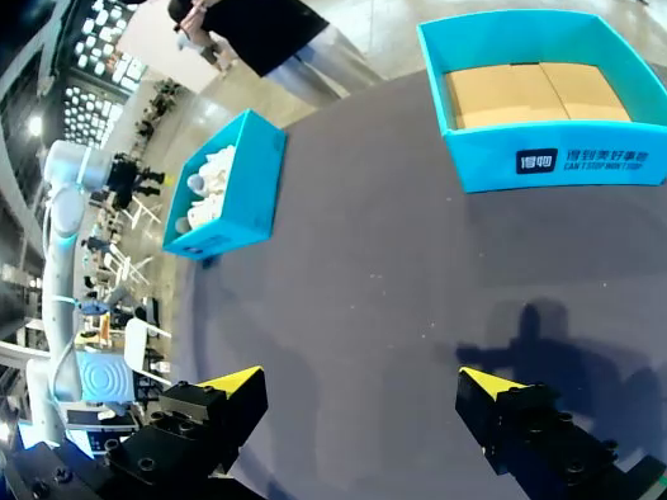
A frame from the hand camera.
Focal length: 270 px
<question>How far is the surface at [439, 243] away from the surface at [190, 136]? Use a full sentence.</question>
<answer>The distance separating the surface at [439, 243] and the surface at [190, 136] is roughly 4.962 m.</answer>
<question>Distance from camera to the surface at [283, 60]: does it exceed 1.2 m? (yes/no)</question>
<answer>no</answer>
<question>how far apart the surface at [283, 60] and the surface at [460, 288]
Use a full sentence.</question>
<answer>The segment joining the surface at [283, 60] and the surface at [460, 288] has a length of 0.975 m.</answer>
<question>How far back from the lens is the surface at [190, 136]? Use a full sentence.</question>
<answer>The range from the camera to the surface at [190, 136] is 3.975 m.</answer>
